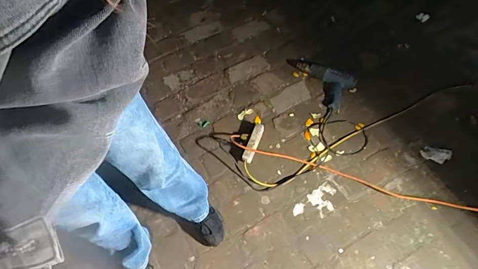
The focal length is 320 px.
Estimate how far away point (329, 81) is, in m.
1.37
